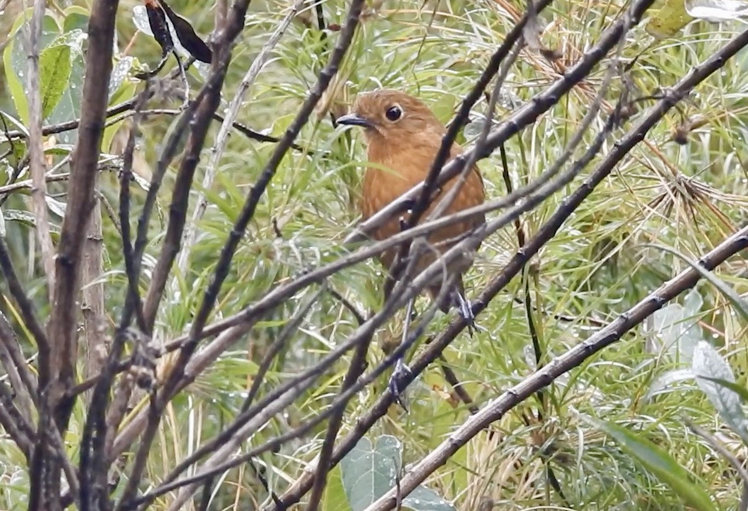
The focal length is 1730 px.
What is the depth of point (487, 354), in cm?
97.1
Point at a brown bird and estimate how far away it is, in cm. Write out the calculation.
Pixel: (404, 170)
Endpoints: (375, 91), (470, 317)
Size in pixels = √((470 − 375)² + (317 − 91)²) = 245 px
Physical size ≈ 15.9 cm
Depth = focal length × physical size ÷ size in pixels = 1730 × 15.9 ÷ 245 = 112.3 cm
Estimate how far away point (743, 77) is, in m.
1.080
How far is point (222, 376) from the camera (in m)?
0.787
